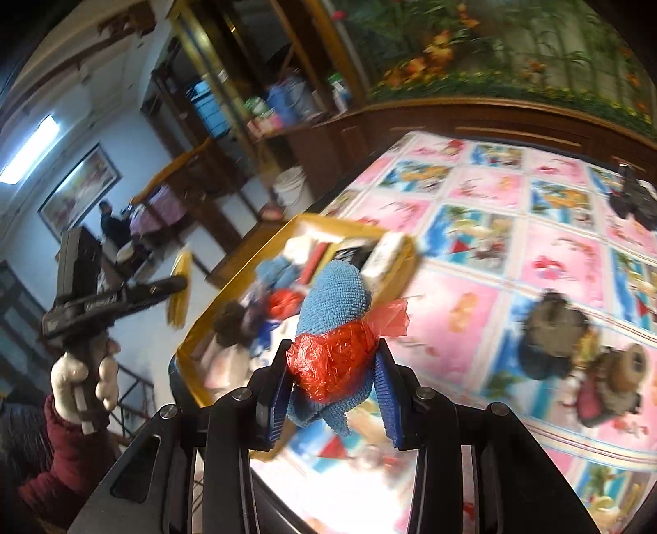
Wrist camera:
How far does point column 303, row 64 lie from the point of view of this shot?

approx. 45.6 in

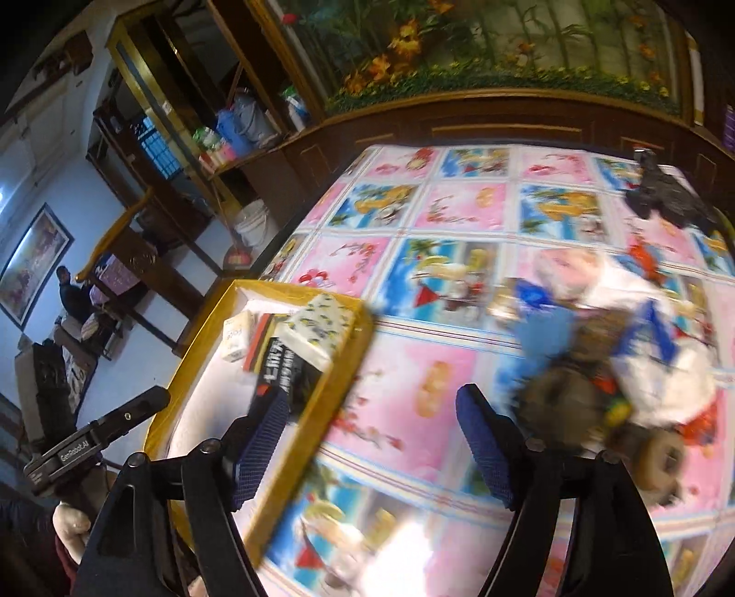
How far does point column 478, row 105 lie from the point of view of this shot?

approx. 33.2 in

